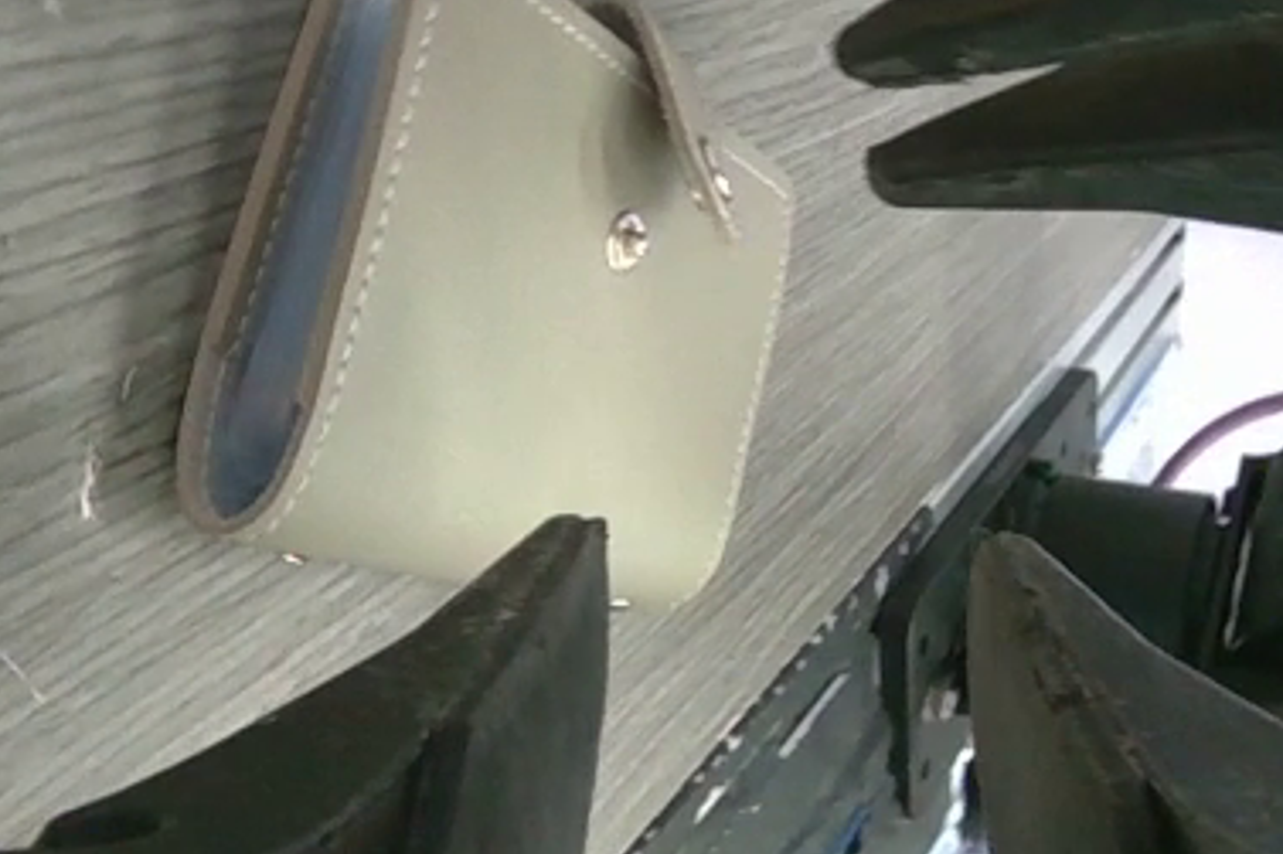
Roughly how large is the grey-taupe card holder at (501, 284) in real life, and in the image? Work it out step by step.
Actual size ≈ 7.5 cm
Opposite edges: (427, 577), (577, 4)
Apparent size = sqrt((577 - 427)^2 + (577 - 4)^2) = 592 px
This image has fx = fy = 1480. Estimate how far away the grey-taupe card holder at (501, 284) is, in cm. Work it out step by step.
Depth = focal length * actual size / apparent size = 1480 * 7.5 / 592 = 18.8 cm
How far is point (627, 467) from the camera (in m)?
0.22
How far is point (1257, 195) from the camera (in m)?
0.19
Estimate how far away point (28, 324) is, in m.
0.15
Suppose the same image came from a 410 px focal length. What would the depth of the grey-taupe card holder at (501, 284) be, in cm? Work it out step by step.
Depth = focal length * actual size / apparent size = 410 * 7.5 / 592 = 5.2 cm
